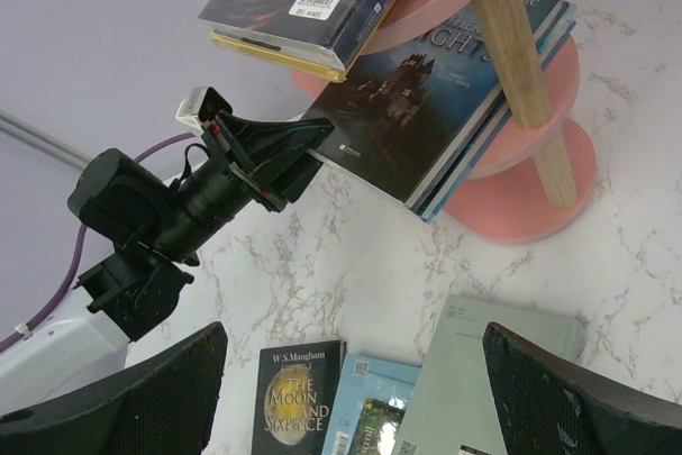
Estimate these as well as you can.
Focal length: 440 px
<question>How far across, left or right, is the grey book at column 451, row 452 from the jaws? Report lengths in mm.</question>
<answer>100 mm right</answer>
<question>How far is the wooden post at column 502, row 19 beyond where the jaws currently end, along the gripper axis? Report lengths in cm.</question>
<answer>21.3 cm</answer>
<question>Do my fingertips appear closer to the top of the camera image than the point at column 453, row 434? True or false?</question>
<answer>true</answer>
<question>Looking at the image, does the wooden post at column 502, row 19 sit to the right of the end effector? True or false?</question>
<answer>true</answer>
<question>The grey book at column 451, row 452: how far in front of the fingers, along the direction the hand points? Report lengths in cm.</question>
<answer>7.0 cm</answer>
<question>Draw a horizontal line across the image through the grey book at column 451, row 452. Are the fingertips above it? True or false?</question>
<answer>true</answer>
